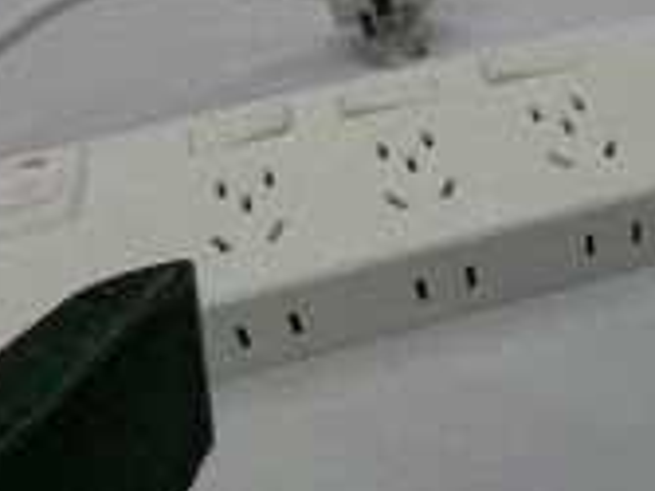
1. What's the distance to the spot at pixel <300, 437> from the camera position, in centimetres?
19.9 cm.
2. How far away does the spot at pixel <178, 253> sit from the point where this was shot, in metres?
0.220 m.
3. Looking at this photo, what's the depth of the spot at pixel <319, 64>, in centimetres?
32.9 cm.
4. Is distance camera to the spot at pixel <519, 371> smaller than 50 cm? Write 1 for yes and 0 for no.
1
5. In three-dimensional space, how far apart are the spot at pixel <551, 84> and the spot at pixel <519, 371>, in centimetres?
9.1 cm.
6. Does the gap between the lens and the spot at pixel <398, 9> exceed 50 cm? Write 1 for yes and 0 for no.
0
